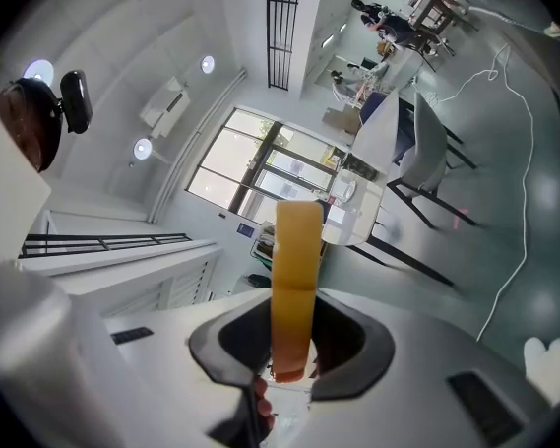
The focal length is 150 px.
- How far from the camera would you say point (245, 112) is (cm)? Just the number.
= 467.5
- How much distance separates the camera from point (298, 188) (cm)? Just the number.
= 466.0
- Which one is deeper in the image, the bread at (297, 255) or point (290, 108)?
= point (290, 108)
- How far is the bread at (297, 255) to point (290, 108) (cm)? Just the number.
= 581.0
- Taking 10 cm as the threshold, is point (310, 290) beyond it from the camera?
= no
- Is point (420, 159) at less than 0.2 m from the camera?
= no
